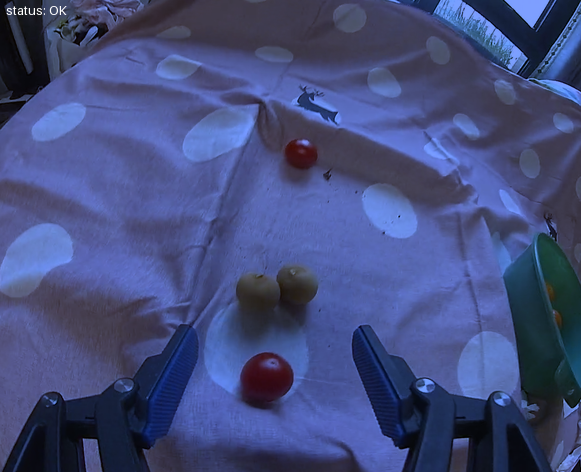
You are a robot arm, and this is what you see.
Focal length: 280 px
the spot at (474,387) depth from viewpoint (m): 0.170
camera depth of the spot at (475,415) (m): 0.060
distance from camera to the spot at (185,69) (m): 0.305
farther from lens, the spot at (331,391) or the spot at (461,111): spot at (461,111)
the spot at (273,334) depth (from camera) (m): 0.169
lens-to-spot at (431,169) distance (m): 0.288
